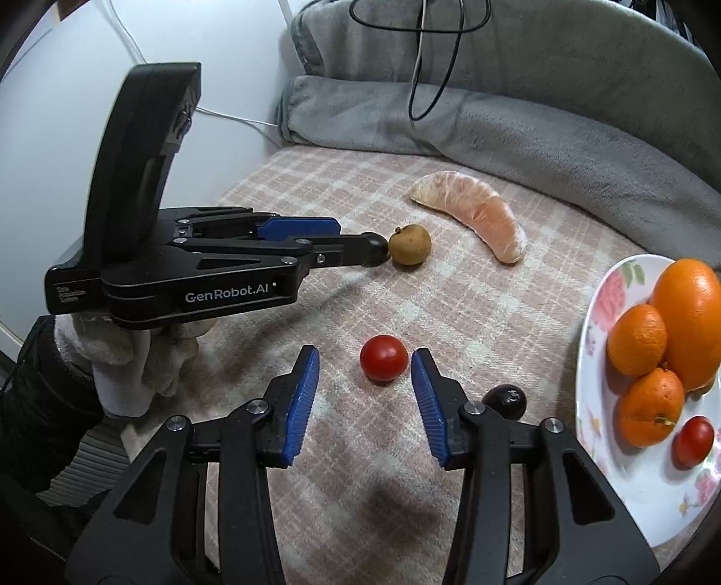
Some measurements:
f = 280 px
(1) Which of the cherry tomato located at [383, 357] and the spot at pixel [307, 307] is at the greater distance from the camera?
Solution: The spot at pixel [307, 307] is the more distant one.
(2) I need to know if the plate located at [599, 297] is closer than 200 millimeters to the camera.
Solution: yes
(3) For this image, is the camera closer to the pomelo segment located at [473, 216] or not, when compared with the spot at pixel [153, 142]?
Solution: no
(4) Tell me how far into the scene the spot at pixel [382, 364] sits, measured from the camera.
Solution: 13.6 centimeters or so.
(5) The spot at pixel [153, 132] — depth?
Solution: It's about 6.6 centimeters away.
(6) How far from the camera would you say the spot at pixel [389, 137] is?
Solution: Approximately 27.8 centimeters.
